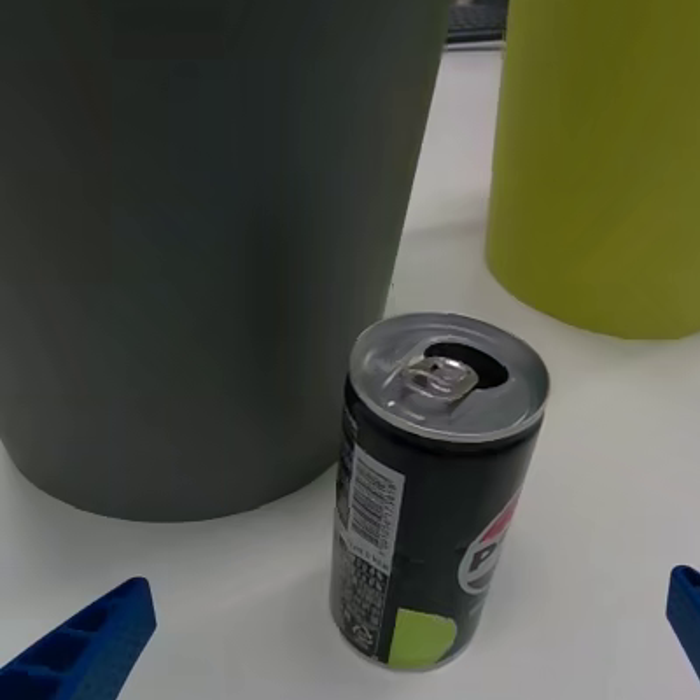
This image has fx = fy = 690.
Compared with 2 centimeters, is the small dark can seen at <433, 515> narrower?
no
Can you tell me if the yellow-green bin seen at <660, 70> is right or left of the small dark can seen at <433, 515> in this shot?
right
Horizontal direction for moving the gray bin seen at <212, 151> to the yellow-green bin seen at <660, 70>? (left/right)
right
